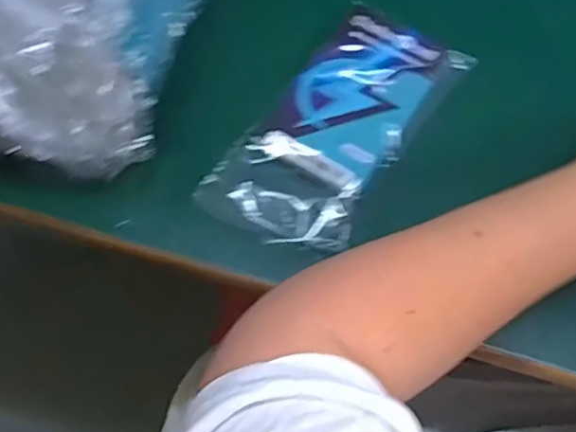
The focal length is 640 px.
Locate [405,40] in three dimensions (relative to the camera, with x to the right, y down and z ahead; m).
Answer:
(0.082, -0.122, 0.440)

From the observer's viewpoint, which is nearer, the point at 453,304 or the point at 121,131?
the point at 453,304

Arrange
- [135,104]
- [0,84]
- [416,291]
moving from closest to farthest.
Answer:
[416,291]
[0,84]
[135,104]

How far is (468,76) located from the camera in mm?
440

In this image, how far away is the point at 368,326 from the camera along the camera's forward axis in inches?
11.13

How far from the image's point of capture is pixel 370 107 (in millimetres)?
415

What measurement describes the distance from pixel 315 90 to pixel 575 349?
0.23m

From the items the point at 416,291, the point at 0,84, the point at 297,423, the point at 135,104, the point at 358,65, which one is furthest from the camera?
the point at 358,65

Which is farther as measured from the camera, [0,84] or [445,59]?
[445,59]

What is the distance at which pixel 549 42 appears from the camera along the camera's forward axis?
450mm

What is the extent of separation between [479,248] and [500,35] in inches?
8.30

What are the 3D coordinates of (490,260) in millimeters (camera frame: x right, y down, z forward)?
(98, 21, 302)

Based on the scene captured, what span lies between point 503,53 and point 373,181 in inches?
5.62

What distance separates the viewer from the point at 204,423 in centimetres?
23.6

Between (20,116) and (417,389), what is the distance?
25.5 centimetres

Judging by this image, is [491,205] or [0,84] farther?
[0,84]

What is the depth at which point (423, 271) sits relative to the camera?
0.29m

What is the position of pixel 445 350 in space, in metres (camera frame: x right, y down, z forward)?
(0.073, 0.062, 0.288)

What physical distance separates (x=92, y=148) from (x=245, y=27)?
17.3 cm

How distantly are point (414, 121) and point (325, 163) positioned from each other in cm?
6.8

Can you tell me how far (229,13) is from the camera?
0.50 m

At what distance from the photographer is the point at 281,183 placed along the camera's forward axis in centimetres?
39.9

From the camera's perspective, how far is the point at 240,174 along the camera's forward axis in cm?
40.0
